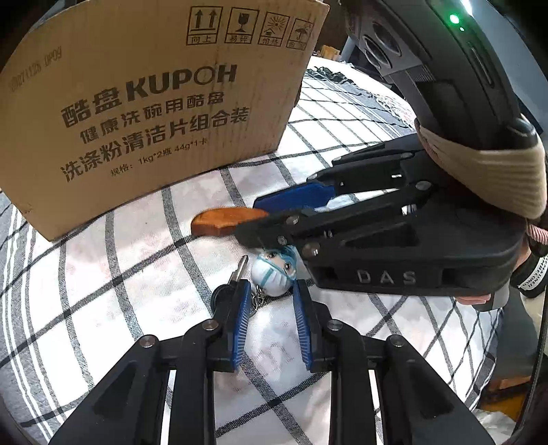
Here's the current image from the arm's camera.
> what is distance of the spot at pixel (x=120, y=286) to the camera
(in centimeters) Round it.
roughly 11 centimeters
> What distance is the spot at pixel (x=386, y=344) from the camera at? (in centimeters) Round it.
roughly 7 centimeters
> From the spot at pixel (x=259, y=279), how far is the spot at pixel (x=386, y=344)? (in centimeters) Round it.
roughly 8 centimeters
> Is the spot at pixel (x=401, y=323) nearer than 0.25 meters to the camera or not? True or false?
true
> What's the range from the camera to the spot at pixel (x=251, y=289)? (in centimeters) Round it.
roughly 13 centimeters
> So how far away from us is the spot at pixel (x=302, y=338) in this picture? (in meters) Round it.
roughly 0.08 meters
